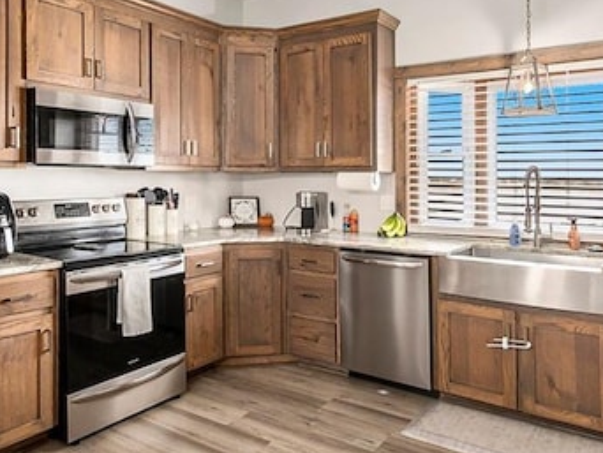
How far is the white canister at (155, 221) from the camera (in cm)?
372.9
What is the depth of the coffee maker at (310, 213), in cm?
419.9
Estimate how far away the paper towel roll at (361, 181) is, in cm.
383.4
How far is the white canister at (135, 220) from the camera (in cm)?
364.5
